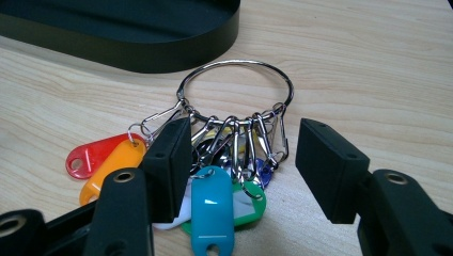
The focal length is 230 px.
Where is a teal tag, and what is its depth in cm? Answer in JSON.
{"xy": [213, 208], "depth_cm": 11.7}
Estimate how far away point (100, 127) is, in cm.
16.4
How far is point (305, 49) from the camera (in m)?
0.225
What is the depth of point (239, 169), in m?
0.134
